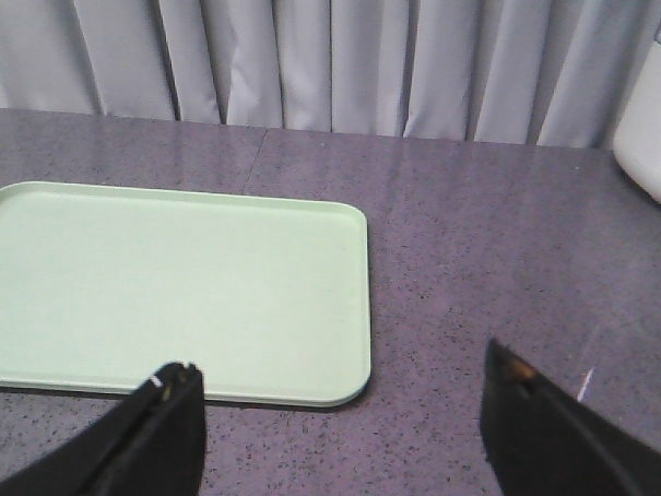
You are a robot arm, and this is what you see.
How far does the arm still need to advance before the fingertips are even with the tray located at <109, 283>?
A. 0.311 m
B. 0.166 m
A
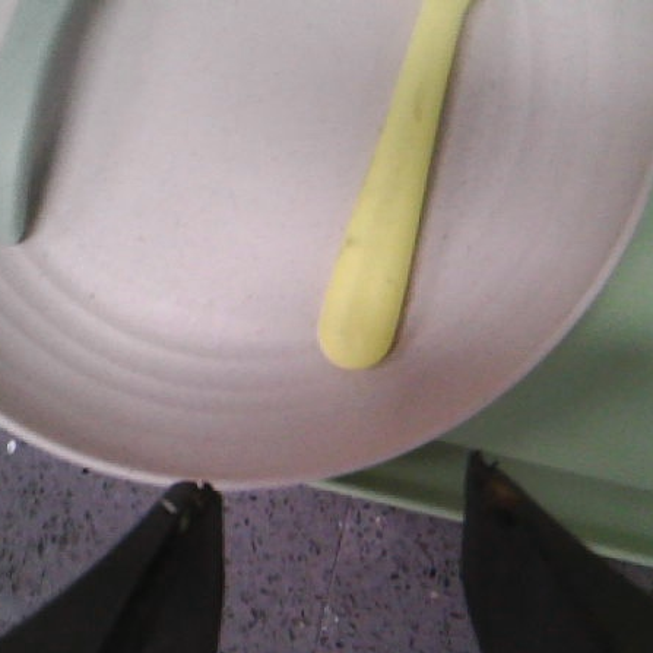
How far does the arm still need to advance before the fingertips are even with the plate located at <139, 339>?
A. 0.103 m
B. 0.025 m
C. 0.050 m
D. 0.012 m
A
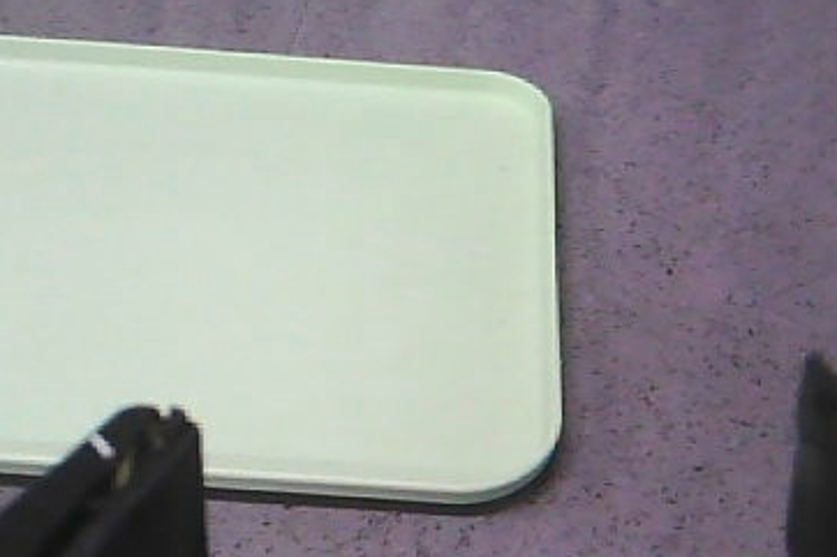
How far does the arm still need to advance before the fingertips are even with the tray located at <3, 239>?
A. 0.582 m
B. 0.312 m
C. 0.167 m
B
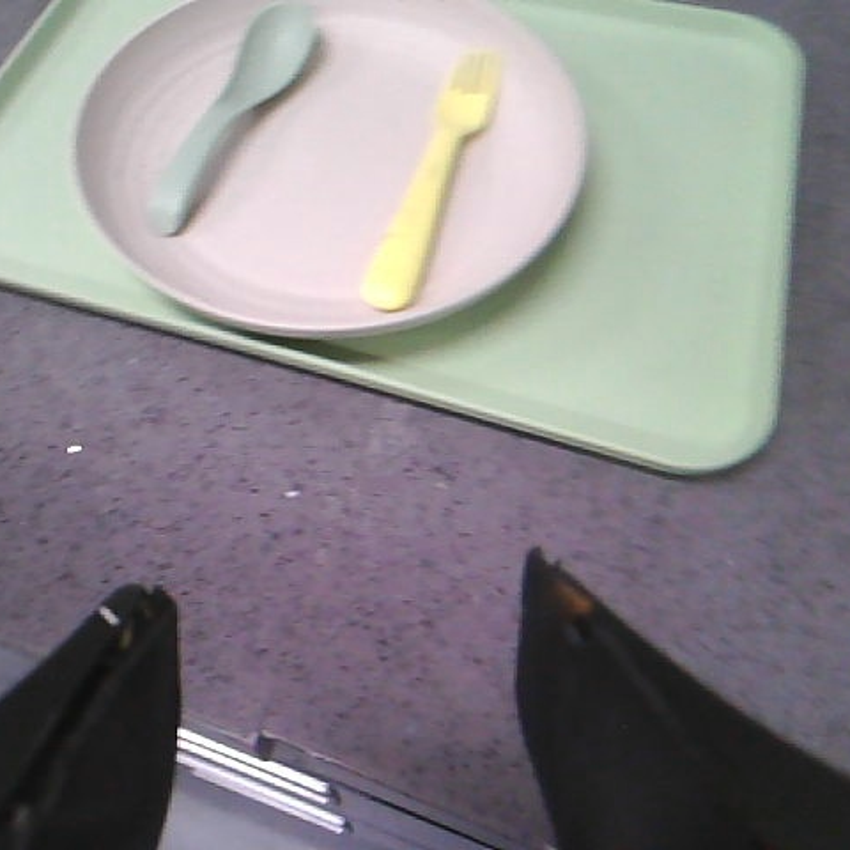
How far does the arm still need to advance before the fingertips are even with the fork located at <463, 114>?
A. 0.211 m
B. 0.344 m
B
